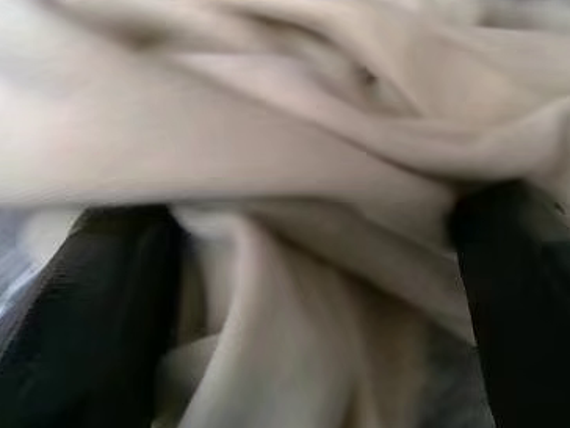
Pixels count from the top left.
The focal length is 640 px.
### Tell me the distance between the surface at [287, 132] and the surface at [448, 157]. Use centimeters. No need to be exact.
2 cm.

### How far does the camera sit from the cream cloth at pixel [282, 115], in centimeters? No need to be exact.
8 cm.

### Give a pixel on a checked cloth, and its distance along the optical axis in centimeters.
Not found.

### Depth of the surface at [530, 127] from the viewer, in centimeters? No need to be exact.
9 cm.

